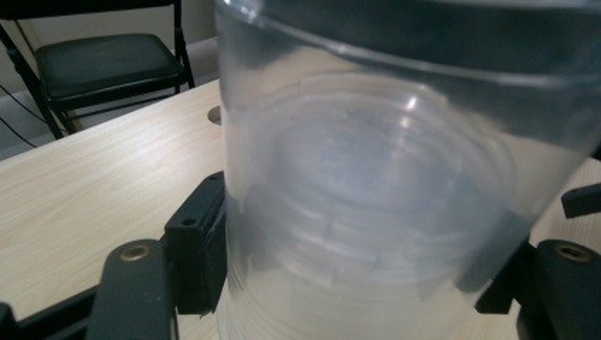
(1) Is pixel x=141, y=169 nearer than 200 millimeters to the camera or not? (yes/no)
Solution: No.
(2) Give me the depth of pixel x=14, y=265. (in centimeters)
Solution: 22.3 centimeters.
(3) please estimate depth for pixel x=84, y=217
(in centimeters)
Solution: 25.7 centimeters.
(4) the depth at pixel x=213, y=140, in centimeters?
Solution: 34.5 centimeters.
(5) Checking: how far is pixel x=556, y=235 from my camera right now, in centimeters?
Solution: 27.7 centimeters.
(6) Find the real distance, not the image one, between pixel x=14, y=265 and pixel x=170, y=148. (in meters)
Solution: 0.158 meters.
